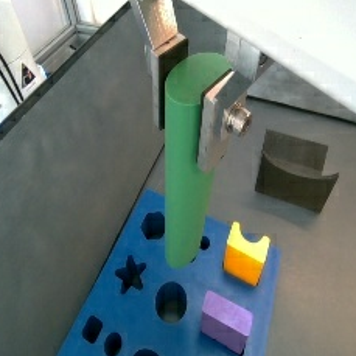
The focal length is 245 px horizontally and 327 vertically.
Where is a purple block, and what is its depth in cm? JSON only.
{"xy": [227, 319], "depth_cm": 26.2}
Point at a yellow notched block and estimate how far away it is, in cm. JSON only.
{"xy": [246, 254], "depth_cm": 30.2}
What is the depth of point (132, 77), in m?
0.523
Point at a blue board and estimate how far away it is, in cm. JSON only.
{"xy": [112, 319], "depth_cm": 31.9}
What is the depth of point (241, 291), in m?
0.328
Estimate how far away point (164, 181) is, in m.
0.504
